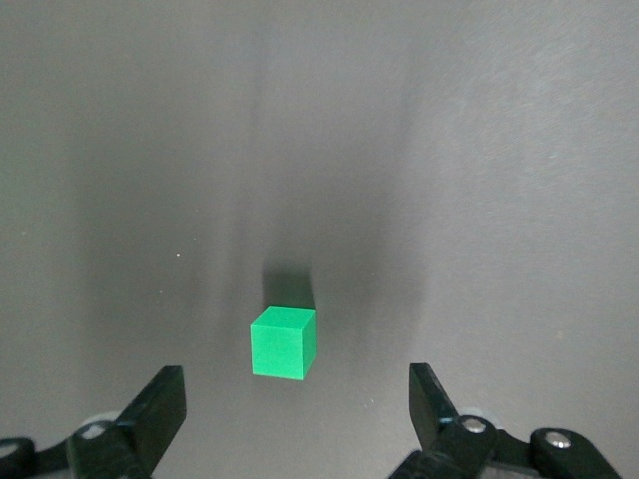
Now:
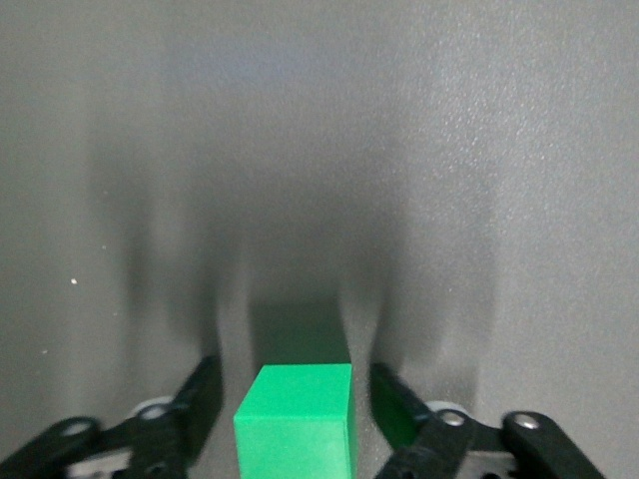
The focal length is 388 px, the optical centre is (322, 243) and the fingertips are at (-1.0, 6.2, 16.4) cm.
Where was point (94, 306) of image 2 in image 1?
[187, 270]
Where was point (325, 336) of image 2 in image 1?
[303, 294]
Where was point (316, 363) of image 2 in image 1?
[296, 308]
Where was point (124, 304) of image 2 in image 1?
[201, 270]
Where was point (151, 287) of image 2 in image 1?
[214, 262]
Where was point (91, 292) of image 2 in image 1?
[186, 263]
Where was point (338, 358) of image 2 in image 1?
[308, 306]
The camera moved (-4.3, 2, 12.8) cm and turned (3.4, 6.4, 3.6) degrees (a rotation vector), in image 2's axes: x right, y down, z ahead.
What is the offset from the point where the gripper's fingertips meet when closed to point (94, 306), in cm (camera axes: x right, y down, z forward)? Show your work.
Same point in image 1: (187, 270)
Lens distortion: small
With the camera's turn undone = (187, 270) rotated by (-3.4, -6.4, -3.6) degrees = (138, 305)
Shift in x = 138 − 94 = 44 px
Pixels from centre = 138 − 322 = -184 px
Depth = (focal length × move right − pixels from centre × move ahead) / shift = (388 × (-4.3) − (-184) × 12.8) / 44 = (-1668.4 − (-2355.2)) / 44 = 686.8 / 44 = 15.6 cm
Right of the camera = (x − centre x) × depth / focal length = (94 − 322) × 15.6 / 388 = -9.2 cm
Down from the camera = (y − centre y) × depth / focal length = (306 − 243) × 15.6 / 388 = 2.5 cm
Offset = (right, down, depth) − fingertips = (-9.2, 2.5, 15.6) − (-1.0, 6.2, 16.4) = (-8.2, -3.7, -0.8) cm
Between the fingers? no
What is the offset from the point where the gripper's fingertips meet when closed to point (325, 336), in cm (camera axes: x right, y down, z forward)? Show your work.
Same point in image 1: (303, 294)
Lens distortion: small
With the camera's turn undone = (303, 294) rotated by (-3.4, -6.4, -3.6) degrees = (263, 321)
Shift in x = 263 − 325 = -62 px
Pixels from centre = 263 − 322 = -59 px
Depth = (focal length × move right − pixels from centre × move ahead) / shift = (388 × (-4.3) − (-59) × 12.8) / (-62) = (-1668.4 − (-755.2)) / (-62) = -913.2 / (-62) = 14.7 cm
Right of the camera = (x − centre x) × depth / focal length = (325 − 322) × 14.7 / 388 = 0.1 cm
Down from the camera = (y − centre y) × depth / focal length = (336 − 243) × 14.7 / 388 = 3.5 cm
Offset = (right, down, depth) − fingertips = (0.1, 3.5, 14.7) − (-1.0, 6.2, 16.4) = (1.1, -2.7, -1.7) cm
Between the fingers? no
